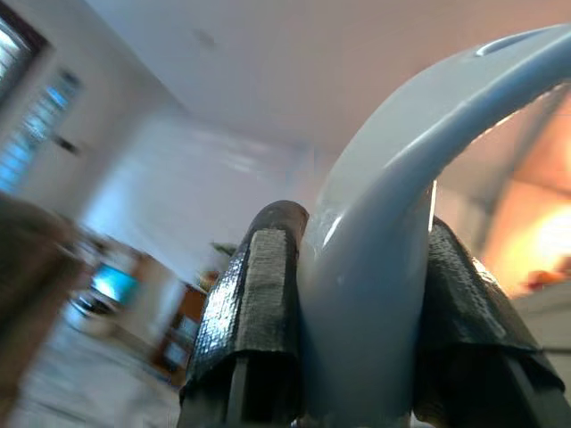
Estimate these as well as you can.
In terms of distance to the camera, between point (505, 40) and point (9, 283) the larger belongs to point (9, 283).
